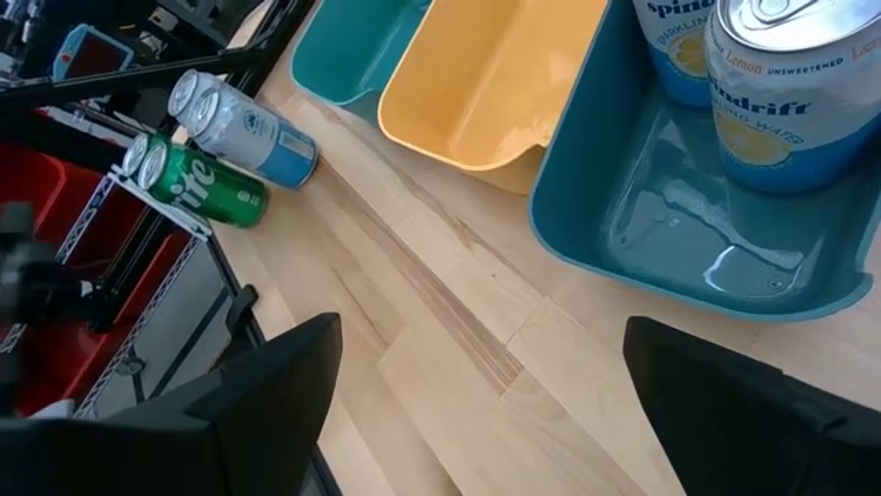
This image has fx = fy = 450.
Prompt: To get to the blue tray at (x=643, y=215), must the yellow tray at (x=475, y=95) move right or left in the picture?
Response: Right.

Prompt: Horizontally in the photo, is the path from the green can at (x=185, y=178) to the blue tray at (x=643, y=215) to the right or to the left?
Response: Right.

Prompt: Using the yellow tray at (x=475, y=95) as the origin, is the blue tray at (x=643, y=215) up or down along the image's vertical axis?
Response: Down.

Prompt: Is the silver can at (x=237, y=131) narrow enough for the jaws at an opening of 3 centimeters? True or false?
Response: False.

